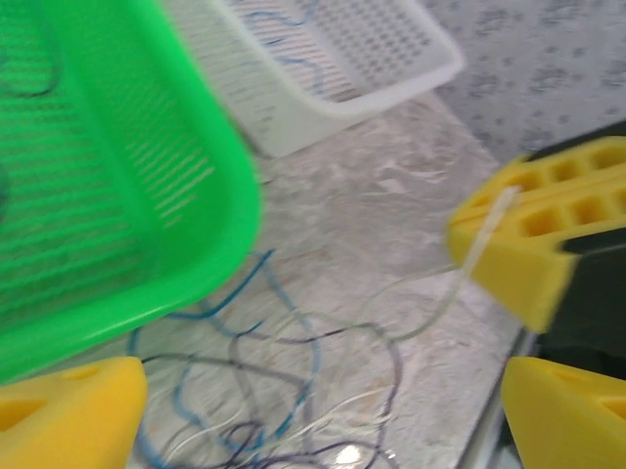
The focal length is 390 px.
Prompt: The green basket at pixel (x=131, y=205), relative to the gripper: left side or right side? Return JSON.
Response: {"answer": "left"}

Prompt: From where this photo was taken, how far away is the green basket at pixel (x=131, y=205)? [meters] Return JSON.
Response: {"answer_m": 0.264}

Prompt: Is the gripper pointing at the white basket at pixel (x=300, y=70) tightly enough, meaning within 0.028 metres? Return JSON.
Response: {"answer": false}

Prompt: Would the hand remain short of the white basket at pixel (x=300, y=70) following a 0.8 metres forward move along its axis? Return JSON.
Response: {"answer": false}

